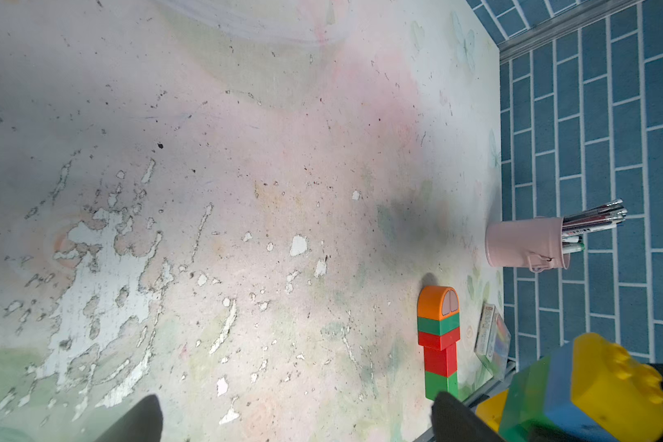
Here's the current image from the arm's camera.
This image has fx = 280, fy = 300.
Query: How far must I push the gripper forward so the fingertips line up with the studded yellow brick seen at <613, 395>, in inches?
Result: about 1.7 in
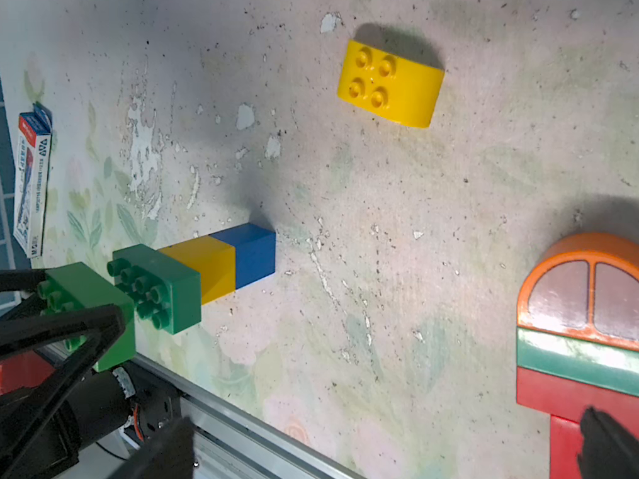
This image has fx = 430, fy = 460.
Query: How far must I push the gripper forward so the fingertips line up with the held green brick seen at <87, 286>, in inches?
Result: about 4.6 in
